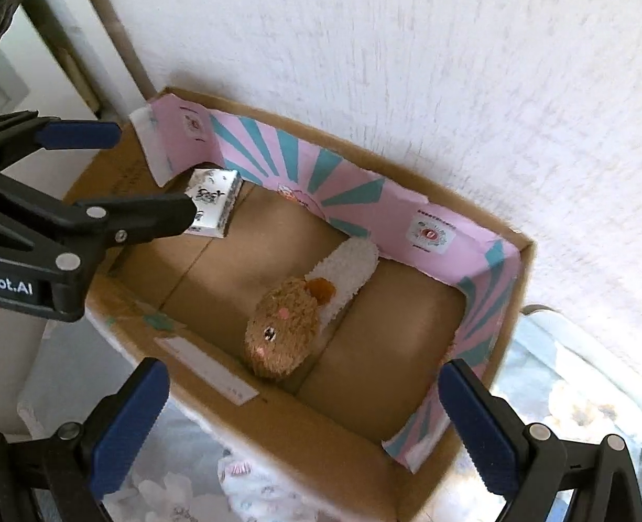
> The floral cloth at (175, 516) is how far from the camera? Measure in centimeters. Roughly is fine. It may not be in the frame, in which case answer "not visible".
~17 centimetres.
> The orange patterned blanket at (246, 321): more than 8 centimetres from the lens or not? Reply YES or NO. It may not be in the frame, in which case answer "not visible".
not visible
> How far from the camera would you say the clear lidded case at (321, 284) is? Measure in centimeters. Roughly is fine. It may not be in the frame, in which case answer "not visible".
not visible
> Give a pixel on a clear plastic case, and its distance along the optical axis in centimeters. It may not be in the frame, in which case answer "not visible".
not visible
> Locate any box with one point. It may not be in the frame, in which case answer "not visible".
(207, 380)
